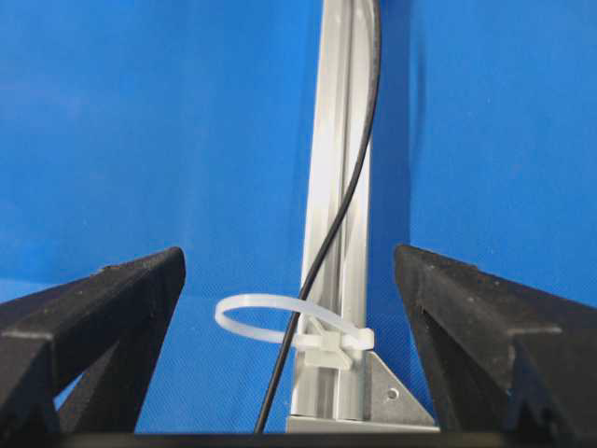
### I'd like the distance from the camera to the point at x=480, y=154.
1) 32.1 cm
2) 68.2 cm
1) 32.1 cm

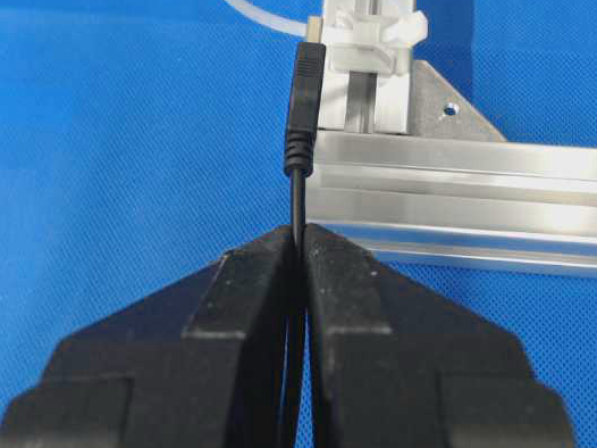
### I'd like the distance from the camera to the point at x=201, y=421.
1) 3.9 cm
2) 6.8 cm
2) 6.8 cm

